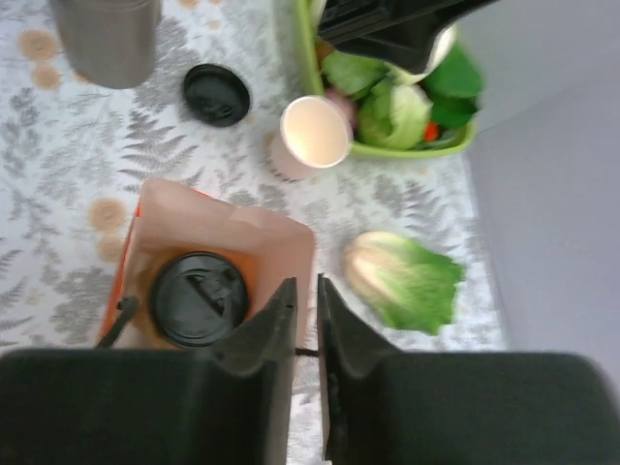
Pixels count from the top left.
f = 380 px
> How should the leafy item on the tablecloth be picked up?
Grip it lightly so that the leaf doesn't tear or get crushed.
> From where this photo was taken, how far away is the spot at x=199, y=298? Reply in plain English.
The spot at x=199, y=298 sits about 33.8 cm away.
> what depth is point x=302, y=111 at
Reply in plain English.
Estimated at 46.1 cm.
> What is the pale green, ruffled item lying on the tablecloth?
It looks like a leaf of lettuce or cabbage.
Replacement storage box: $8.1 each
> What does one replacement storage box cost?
$8.1
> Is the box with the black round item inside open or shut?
The box is open at the top.
